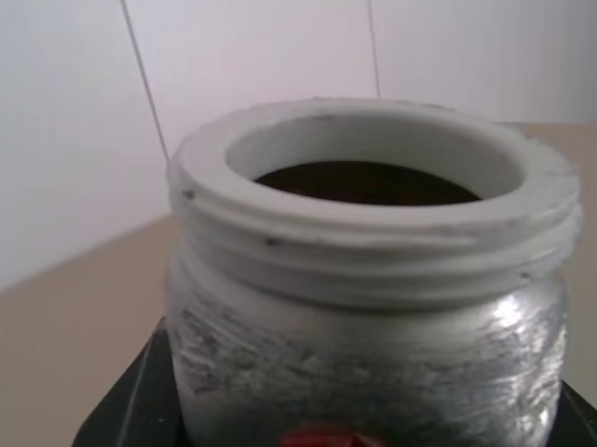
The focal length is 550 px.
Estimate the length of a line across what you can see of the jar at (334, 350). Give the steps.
True size ~ 4.3 cm
Opposite edges: (173, 348), (563, 353)
Size in pixels = sqrt((563 - 173)**2 + (353 - 348)**2) = 390 px
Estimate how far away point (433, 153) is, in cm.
6.6
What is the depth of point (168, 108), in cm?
65.7
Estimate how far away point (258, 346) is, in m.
0.055
